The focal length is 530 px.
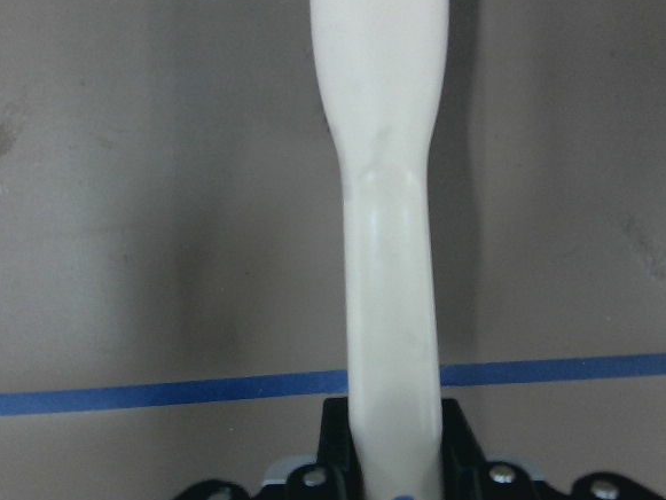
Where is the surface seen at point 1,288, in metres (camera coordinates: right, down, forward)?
(-0.134, 0.015, 0.218)

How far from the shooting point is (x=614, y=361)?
22.3 centimetres

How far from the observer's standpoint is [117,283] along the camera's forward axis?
0.714ft

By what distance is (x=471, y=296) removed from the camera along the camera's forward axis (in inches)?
8.54

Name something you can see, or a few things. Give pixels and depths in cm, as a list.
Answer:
- brush handle (386,196): 14.4 cm

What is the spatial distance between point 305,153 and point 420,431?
11.4cm

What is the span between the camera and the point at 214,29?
197 mm

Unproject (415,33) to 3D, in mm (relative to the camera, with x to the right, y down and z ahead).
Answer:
(23, -60, 146)

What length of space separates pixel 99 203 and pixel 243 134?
63mm

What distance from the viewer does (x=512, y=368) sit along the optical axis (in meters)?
0.22

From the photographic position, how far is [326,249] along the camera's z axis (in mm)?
214

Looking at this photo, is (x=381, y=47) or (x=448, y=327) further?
(x=448, y=327)

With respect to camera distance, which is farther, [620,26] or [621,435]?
[621,435]

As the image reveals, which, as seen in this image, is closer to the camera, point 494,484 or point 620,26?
point 494,484

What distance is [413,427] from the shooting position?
138 millimetres

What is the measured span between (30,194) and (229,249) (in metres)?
0.08

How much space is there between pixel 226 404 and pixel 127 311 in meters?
0.06

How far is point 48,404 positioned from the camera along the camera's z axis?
229 millimetres
